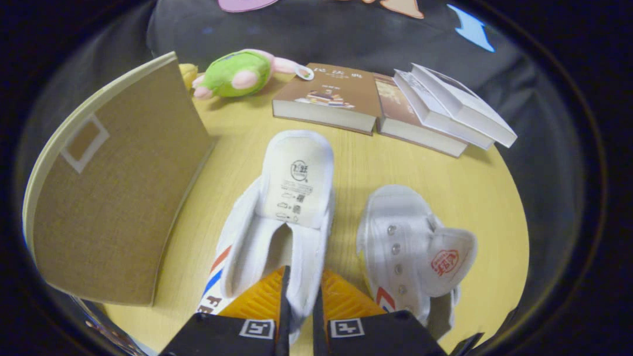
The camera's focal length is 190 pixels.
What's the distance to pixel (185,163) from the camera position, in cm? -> Depth: 19.1 centimetres.
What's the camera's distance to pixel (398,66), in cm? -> Roughly 52.7 centimetres.
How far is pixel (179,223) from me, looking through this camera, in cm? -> Maybe 17.5 centimetres.
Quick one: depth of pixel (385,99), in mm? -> Depth: 321 millimetres.
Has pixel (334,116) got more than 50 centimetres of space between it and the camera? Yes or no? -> no
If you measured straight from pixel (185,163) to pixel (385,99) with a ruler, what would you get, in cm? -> Roughly 34.5 centimetres.
